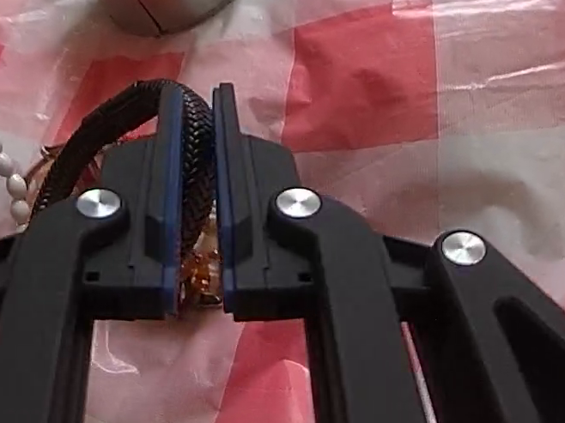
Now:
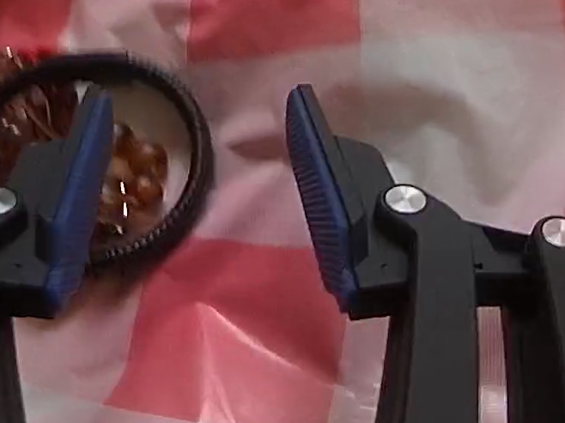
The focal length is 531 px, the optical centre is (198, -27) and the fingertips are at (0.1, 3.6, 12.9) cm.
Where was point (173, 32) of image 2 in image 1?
[269, 126]
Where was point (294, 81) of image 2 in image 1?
[380, 172]
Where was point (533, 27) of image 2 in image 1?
out of view
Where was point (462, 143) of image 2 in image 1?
[522, 221]
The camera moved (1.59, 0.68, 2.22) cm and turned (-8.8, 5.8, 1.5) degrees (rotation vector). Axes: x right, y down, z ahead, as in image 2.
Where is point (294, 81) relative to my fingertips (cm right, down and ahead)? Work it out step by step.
Match in image 1: (380, 172)
Lens distortion: too large to triangulate
Depth ≈ 14.2 cm
Right of the camera = (x − centre x) × depth / focal length = (294 − 198) × 14.2 / 531 = 2.6 cm
Down from the camera = (y − centre y) × depth / focal length = (81 − (-27)) × 14.2 / 531 = 2.9 cm
Offset = (right, down, depth) − fingertips = (2.6, 2.9, 14.2) − (0.1, 3.6, 12.9) = (2.5, -0.7, 1.3) cm
Between the fingers? maybe
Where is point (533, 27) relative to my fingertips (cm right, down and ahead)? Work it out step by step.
Match in image 1: out of view, so can't triangulate
Depth ≈ 12.0 cm
Right of the camera ≈ 8.9 cm
Down from the camera ≈ 1.4 cm
Offset = (right, down, depth) − fingertips = (8.9, 1.4, 12.0) − (0.1, 3.6, 12.9) = (8.8, -2.2, -0.9) cm
Between the fingers? no
